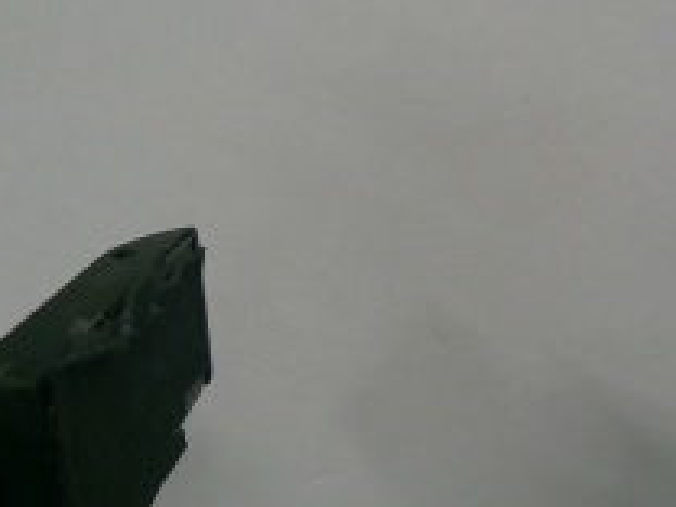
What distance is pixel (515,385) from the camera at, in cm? The depth is 13.0 cm.
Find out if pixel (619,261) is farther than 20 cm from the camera no
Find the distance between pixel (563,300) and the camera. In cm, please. The depth is 13.7 cm.
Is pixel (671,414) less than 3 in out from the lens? no
